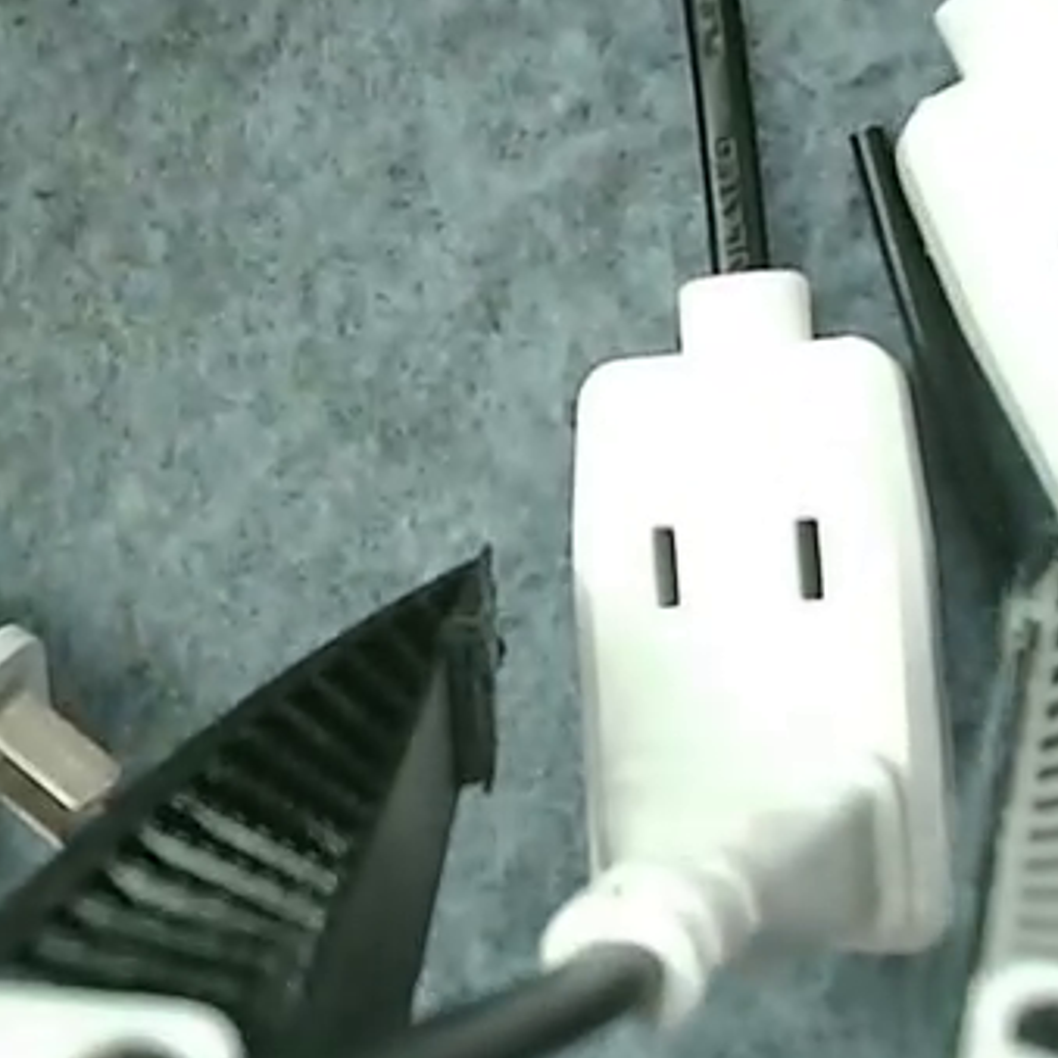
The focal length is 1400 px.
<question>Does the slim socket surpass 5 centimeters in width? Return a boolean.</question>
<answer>False</answer>
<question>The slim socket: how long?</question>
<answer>~5.5 centimeters.</answer>
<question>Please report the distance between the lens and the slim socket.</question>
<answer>~11.6 centimeters.</answer>
